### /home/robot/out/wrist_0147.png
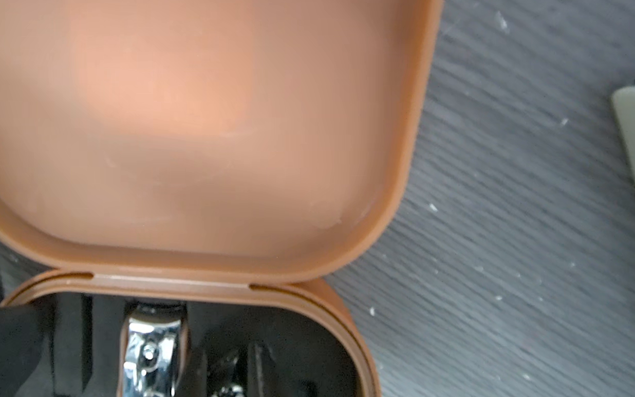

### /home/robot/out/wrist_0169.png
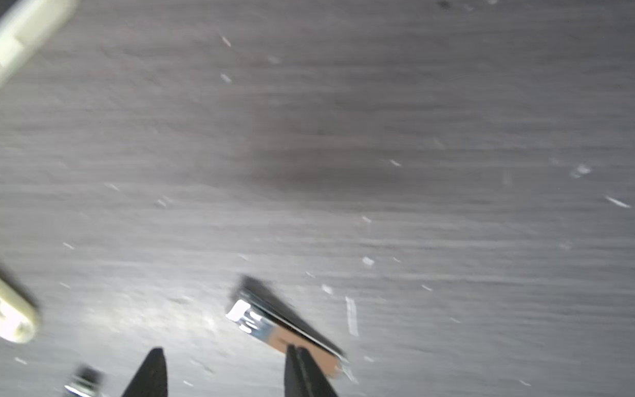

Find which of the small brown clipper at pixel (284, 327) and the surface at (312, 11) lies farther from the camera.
The small brown clipper at pixel (284, 327) lies farther out.
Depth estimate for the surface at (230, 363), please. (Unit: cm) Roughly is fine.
It's 17 cm away.
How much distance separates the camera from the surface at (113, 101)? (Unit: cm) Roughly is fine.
Around 14 cm.
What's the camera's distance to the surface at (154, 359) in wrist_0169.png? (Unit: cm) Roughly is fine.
8 cm, roughly.
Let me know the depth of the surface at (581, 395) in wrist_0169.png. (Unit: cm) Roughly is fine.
It's about 18 cm away.
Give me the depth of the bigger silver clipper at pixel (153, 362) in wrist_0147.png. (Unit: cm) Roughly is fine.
About 9 cm from the camera.
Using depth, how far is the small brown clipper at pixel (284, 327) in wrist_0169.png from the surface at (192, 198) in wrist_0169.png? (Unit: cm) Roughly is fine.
I get 7 cm.
